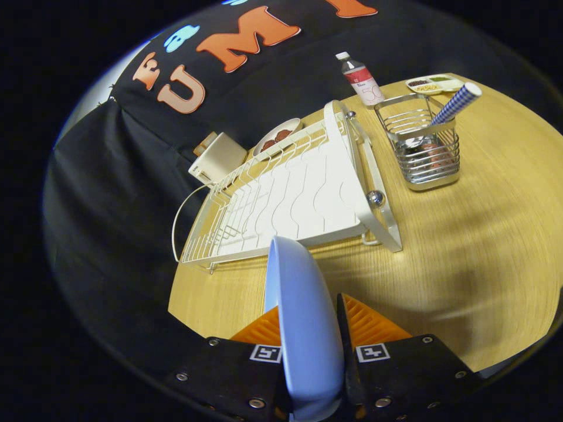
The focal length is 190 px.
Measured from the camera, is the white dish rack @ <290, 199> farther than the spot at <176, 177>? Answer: No.
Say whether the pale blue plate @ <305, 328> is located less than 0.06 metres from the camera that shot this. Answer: No.
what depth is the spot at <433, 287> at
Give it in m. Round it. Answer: 0.12 metres.
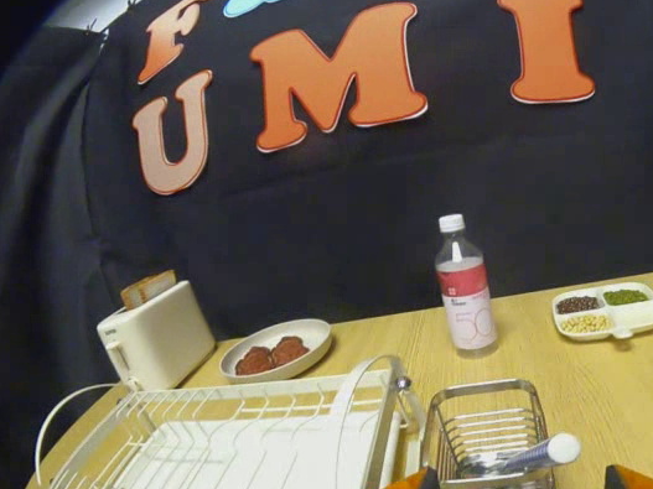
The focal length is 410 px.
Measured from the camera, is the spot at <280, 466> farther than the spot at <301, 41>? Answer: No.
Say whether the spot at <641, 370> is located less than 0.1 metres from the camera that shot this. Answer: No.
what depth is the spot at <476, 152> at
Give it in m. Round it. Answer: 0.67 metres.
